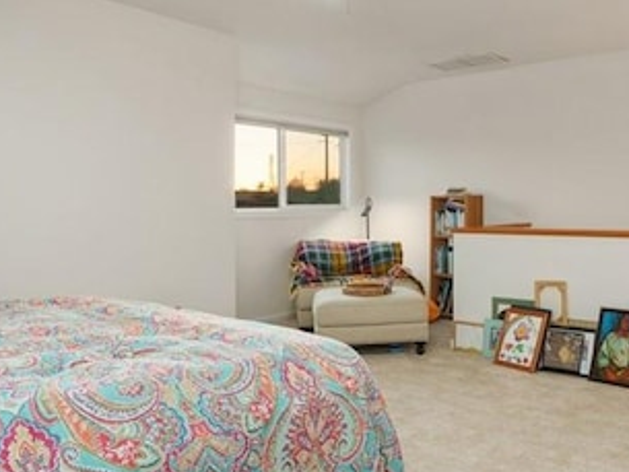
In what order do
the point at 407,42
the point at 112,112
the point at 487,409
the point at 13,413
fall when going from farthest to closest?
the point at 407,42 → the point at 112,112 → the point at 487,409 → the point at 13,413

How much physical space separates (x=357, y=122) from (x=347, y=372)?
480 centimetres

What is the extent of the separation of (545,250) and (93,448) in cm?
342

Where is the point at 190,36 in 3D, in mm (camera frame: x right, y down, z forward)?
(-782, -1311, 3929)

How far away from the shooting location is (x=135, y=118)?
367cm

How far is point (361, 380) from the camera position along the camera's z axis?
160cm

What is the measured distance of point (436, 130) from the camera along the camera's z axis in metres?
5.62

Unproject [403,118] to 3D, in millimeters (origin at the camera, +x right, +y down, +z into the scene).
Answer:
(913, -1190, 5837)

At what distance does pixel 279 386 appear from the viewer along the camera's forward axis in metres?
1.44

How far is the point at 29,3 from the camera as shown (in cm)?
325

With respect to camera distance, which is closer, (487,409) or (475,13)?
(487,409)

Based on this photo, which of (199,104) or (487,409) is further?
(199,104)

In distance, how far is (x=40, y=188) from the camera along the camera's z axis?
3.34 metres

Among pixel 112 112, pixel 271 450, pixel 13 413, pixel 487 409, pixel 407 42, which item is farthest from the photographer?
pixel 407 42

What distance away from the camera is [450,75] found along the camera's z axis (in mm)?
5366

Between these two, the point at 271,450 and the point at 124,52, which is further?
the point at 124,52

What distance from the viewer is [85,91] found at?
3.47 m

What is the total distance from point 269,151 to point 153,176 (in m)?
1.73

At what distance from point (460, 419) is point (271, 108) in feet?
10.8

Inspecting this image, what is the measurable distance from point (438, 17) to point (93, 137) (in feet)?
7.38

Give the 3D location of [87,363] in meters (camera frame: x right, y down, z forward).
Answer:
(-0.51, 0.29, 1.46)

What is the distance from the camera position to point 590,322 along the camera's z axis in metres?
3.67

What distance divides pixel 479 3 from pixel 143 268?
263 centimetres
